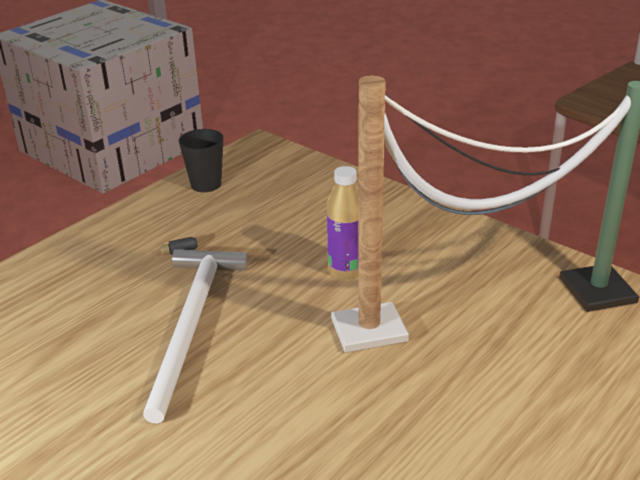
the plug at (x=179, y=245) distance from lens = 1.31 meters.
the bottle at (x=343, y=225) distance from lens = 1.21 meters.
the hammer at (x=188, y=320) distance from lens = 1.15 meters.
the cup at (x=203, y=159) distance from lens = 1.43 meters.
point (x=318, y=202) distance from lens = 1.44 meters.
point (x=180, y=259) distance from lens = 1.28 meters.
nearest to cam (point (x=363, y=345)|point (x=59, y=20)) = Point (x=363, y=345).
3D distance between the plug at (x=179, y=245) and point (x=219, y=462) = 0.42 meters.
